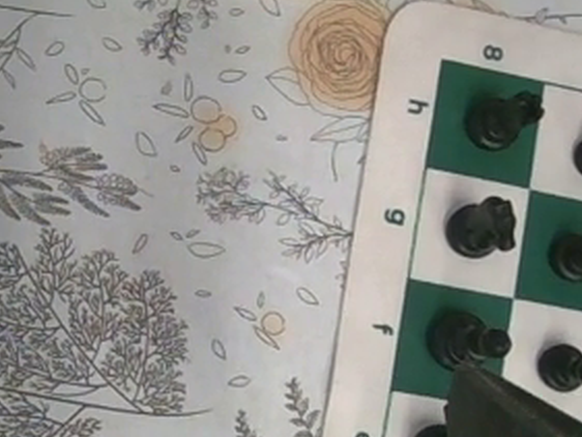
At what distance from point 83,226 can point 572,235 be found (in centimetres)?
16.1

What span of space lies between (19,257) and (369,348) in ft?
0.377

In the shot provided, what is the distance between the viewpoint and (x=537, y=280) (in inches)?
11.94

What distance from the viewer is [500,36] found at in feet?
1.019

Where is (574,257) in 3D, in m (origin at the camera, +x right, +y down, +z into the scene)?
(0.092, 0.013, 0.299)

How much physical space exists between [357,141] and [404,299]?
0.054m

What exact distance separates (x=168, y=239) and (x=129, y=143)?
3.3 centimetres

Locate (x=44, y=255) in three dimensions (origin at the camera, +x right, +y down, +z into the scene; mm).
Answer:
(-77, 12, 273)

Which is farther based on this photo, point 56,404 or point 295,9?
point 295,9

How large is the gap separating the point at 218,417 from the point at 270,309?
0.124 ft

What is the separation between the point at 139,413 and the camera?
0.273 m

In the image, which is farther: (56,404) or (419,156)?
(419,156)

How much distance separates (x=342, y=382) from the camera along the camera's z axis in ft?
0.939

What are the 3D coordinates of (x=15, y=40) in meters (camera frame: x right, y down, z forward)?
(-0.088, -0.056, 0.279)

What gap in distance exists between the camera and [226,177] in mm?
287

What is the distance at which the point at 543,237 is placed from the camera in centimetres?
30.6

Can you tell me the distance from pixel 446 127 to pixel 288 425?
111 millimetres

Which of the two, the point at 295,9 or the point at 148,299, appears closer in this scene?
the point at 148,299

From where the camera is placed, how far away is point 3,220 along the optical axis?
0.272 m

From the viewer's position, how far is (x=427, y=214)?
11.75 inches

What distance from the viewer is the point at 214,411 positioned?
27.8 cm
